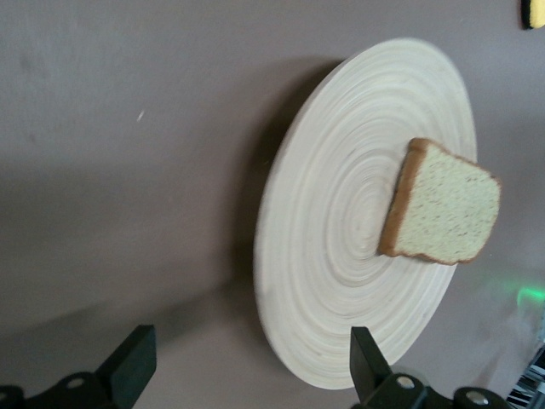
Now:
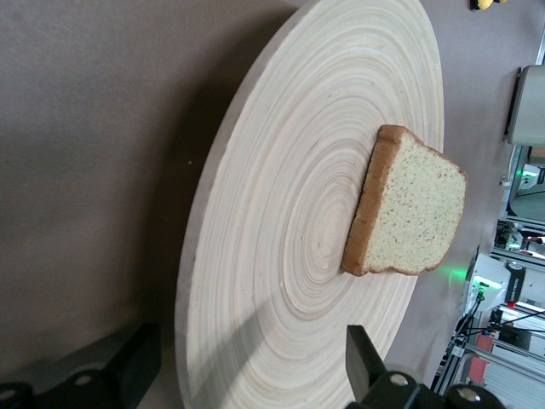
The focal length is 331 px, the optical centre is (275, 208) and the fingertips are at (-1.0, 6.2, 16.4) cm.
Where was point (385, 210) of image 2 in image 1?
[414, 205]
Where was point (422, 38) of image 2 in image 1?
[443, 71]
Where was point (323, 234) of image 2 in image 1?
[360, 221]
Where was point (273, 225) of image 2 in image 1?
[319, 206]
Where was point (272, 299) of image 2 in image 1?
[319, 260]
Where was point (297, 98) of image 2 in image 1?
[335, 121]
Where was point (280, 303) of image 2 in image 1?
[325, 266]
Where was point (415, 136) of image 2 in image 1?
[442, 147]
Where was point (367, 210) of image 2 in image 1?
[399, 205]
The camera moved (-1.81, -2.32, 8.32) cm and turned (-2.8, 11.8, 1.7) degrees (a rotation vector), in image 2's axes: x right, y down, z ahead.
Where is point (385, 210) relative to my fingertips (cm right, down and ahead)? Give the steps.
Match in image 1: (414, 205)
Lens distortion: small
Corrected for the turn = (414, 205) rotated by (2.8, -11.8, -1.7) degrees = (339, 187)
Shift in x = 339 - 385 = -46 px
Pixels from centre = 339 - 275 = 64 px
Depth = (focal length · move right - pixels from centre · move ahead) / shift = (331 · (-1.81) - 64 · 8.32) / (-46) = (-599.11 - 532.48) / (-46) = -1131.59 / (-46) = 24.6 cm
Right of the camera = (x - centre x) · depth / focal length = (385 - 275) · 24.6 / 331 = 8.2 cm
Down from the camera = (y - centre y) · depth / focal length = (210 - 208) · 24.6 / 331 = 0.1 cm
From the fingertips = (right, down, depth) - fingertips = (8.2, 0.1, 24.6) - (-1.0, 6.2, 16.4) = (9.2, -6.1, 8.2) cm
Between the fingers? no
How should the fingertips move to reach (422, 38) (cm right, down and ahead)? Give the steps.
Match in image 1: (443, 71)
Lens distortion: small
Corrected for the turn = (443, 71) rotated by (2.8, -11.8, -1.7) degrees = (363, 59)
Shift in x = 363 - 422 = -59 px
Pixels from centre = 363 - 275 = 88 px
Depth = (focal length · move right - pixels from centre · move ahead) / shift = (331 · (-1.81) - 88 · 8.32) / (-59) = (-599.11 - 732.16) / (-59) = -1331.27 / (-59) = 22.6 cm
Right of the camera ≈ 10.2 cm
Down from the camera ≈ -11.8 cm
From the fingertips = (right, down, depth) - fingertips = (10.2, -11.8, 22.6) - (-1.0, 6.2, 16.4) = (11.2, -18.0, 6.2) cm
Between the fingers? no
